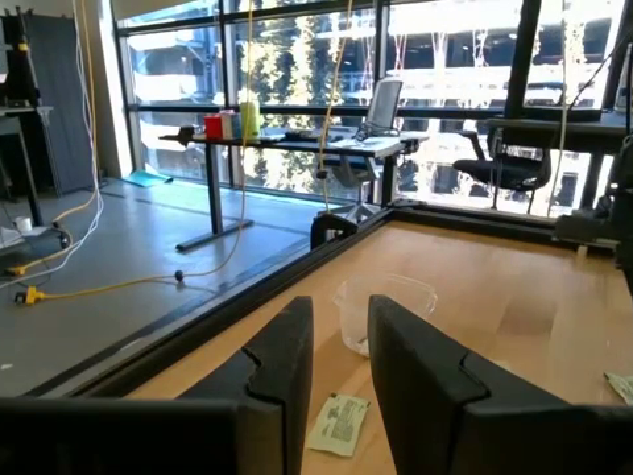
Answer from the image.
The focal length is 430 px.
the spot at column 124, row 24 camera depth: 4.17m
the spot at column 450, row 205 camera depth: 0.86m
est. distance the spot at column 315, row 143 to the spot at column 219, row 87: 2.16m
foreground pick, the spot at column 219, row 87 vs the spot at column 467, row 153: The spot at column 467, row 153
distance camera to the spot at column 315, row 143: 2.23m
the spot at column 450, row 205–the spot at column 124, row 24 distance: 4.49m
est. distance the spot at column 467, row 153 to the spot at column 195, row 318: 3.06m
